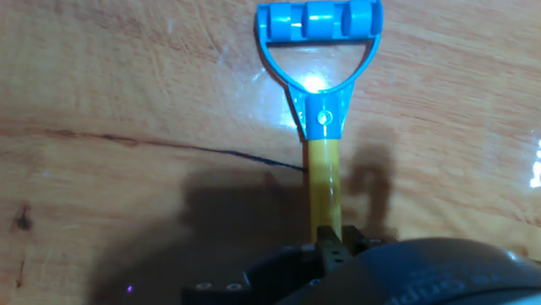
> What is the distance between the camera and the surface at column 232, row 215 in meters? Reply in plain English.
As far as I can tell, the surface at column 232, row 215 is 0.255 meters from the camera.
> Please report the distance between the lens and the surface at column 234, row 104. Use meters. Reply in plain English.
The range from the camera to the surface at column 234, row 104 is 0.251 meters.
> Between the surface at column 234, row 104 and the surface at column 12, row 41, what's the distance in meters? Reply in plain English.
Straight-line distance, the surface at column 234, row 104 to the surface at column 12, row 41: 0.146 meters.
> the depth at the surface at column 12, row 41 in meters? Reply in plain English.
The surface at column 12, row 41 appears at a camera distance of 0.244 meters.
